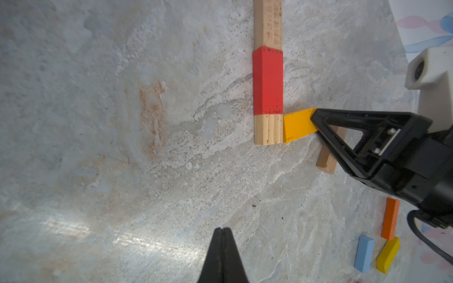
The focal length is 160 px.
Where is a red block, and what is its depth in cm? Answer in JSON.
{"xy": [268, 81], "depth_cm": 15.7}
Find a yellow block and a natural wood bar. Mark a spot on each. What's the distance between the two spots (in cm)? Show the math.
Yellow block: at (297, 125), depth: about 18.3 cm
Natural wood bar: at (268, 21), depth: about 15.1 cm
Difference across the image: about 9.9 cm
Depth difference = 18.3 - 15.1 = 3.2 cm
Straight-line distance = sqrt(difference across the image^2 + depth difference^2) = sqrt(9.9^2 + 3.2^2) = 10.4 cm
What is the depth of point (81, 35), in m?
0.10
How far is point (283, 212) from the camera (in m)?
0.20
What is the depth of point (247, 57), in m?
0.16
